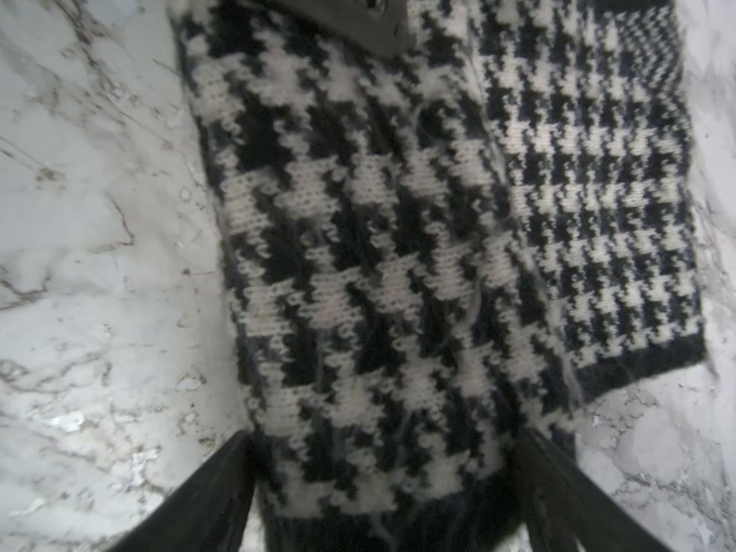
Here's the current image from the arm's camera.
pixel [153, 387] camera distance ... 10.7cm.
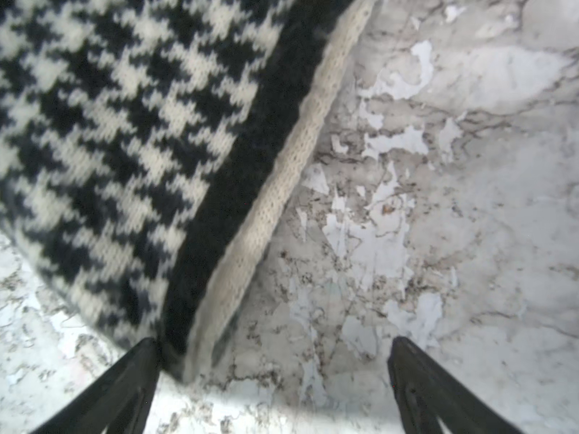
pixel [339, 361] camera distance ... 10.8cm.
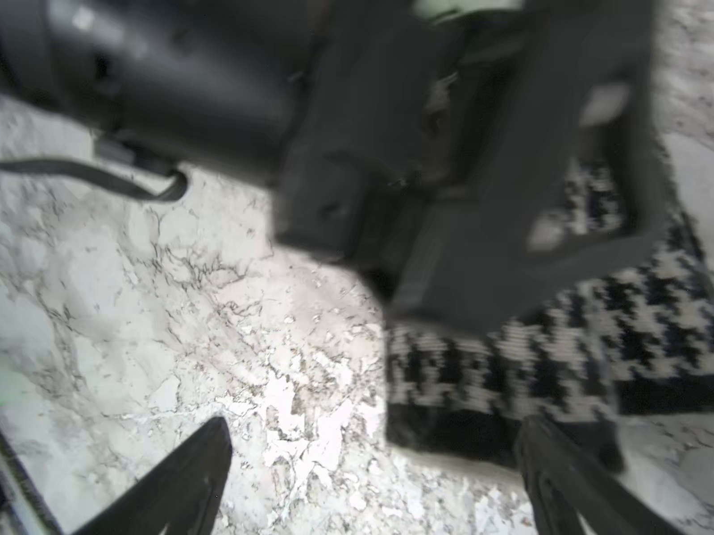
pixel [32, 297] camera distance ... 27.3cm.
